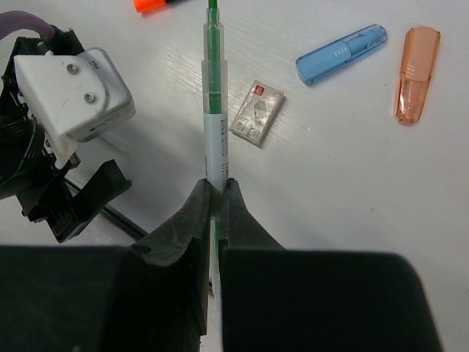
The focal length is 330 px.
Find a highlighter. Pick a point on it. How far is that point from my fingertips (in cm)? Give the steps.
Where the fingertips would meet: at (218, 188), depth ≈ 14.9 cm
Highlighter: at (324, 60), depth ≈ 30.2 cm
Ahead = object depth − fingertip depth = 30.2 − 14.9 = 15.3 cm
Right of the fingertips ≈ 9.0 cm
Down from the fingertips ≈ -9.6 cm
Straight-line distance = √(ahead² + right² + down²) = √(15.3² + 9.0² + (-9.6)²) = 20.2 cm
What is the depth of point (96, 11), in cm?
36.6
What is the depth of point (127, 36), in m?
0.356
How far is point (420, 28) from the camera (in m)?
0.290
